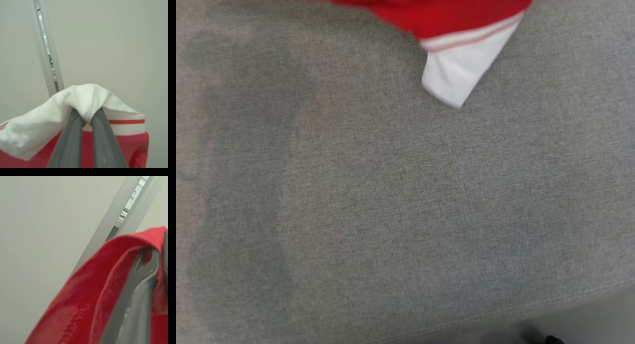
Straight-line distance, the surface at (71, 200) to the surface at (56, 257): 12.1cm.
The camera sees the surface at (60, 220) at a depth of 45.3cm.
Along the camera's viewing axis, the surface at (105, 220) is 47.0cm out.
A string stretched from the surface at (60, 220) to the surface at (105, 220) would measure 9.3cm.
